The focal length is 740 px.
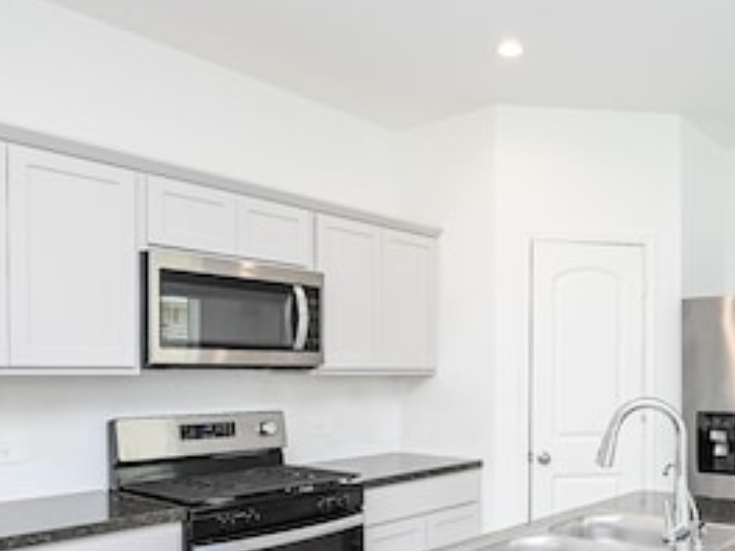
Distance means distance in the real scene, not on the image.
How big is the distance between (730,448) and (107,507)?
8.55 feet

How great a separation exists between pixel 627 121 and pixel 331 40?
1.53 m

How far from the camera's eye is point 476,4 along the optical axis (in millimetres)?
2854

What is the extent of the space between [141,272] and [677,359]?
248 cm

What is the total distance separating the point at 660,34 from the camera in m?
2.94

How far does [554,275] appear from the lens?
12.0 feet

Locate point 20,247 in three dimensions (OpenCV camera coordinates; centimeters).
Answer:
(-103, -6, 262)

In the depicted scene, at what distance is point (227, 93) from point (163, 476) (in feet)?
5.55

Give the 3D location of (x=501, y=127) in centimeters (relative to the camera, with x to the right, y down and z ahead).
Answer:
(70, -72, 376)

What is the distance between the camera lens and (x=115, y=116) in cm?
327

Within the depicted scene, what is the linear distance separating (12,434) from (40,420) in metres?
0.10

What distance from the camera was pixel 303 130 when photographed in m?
3.88

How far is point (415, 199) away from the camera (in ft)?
13.6

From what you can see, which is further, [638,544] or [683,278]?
[683,278]

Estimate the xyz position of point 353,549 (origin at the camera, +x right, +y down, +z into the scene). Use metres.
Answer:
(-0.04, 1.09, 2.87)

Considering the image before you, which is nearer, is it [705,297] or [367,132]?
[705,297]

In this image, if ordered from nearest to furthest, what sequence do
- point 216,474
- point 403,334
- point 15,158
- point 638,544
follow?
point 638,544, point 15,158, point 216,474, point 403,334

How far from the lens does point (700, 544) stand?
1560mm

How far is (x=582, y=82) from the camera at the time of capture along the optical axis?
3431 mm

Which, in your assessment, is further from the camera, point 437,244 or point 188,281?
point 437,244

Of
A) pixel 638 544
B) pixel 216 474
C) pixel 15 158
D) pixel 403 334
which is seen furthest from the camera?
pixel 403 334

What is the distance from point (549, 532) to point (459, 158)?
2490 millimetres

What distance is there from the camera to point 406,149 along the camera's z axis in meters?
4.24
